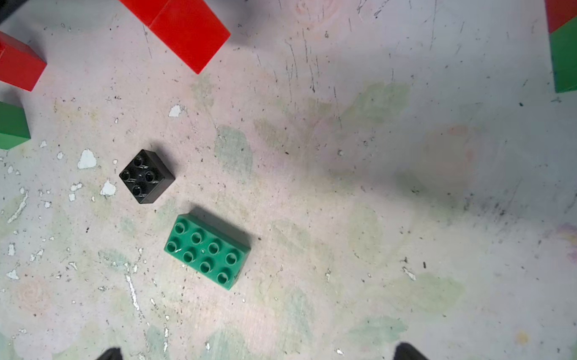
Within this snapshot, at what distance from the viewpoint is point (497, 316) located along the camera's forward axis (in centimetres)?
21.9

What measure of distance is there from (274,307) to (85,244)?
191 millimetres

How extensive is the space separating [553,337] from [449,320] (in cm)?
6.3

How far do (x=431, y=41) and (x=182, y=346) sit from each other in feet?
1.005

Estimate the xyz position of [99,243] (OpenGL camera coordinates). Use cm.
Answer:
(-18.3, -5.7, -25.0)

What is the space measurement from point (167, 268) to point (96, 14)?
24.0 cm

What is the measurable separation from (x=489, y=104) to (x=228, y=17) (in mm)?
211

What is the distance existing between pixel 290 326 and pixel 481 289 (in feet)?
0.461

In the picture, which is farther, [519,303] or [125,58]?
[125,58]

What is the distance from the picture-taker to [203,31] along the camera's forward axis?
0.535ft

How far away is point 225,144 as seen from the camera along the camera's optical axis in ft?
0.799

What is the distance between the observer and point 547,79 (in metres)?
0.225

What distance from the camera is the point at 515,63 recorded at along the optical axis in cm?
22.7

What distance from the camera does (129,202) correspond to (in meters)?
0.249

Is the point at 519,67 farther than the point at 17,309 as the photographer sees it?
No

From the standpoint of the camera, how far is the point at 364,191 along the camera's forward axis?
23.1 centimetres

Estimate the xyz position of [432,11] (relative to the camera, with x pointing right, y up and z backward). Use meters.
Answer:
(0.104, 0.116, -0.234)

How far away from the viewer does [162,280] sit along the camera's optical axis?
0.242 metres

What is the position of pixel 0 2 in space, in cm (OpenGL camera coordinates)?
(-11.2, 6.5, -10.0)

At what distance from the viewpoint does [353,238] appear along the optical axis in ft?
0.755
